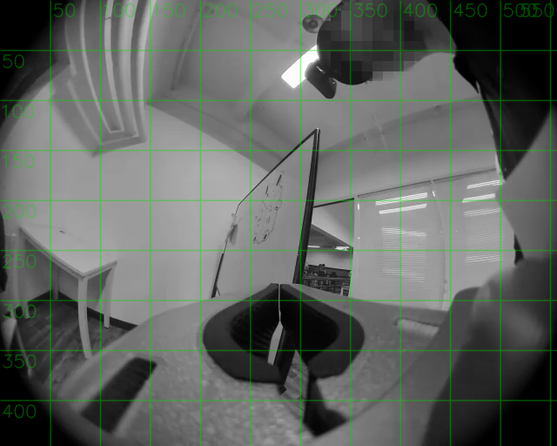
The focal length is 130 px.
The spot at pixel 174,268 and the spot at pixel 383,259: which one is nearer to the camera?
The spot at pixel 174,268.
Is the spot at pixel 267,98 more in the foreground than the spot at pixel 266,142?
Yes.
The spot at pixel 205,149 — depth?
4.8 ft.
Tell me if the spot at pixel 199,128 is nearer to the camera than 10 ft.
Yes.
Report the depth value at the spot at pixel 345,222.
7.9 ft.
